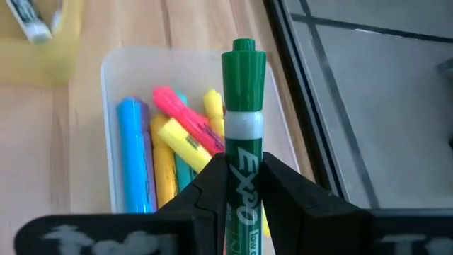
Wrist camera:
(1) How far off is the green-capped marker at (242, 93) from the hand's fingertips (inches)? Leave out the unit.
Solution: 1.5
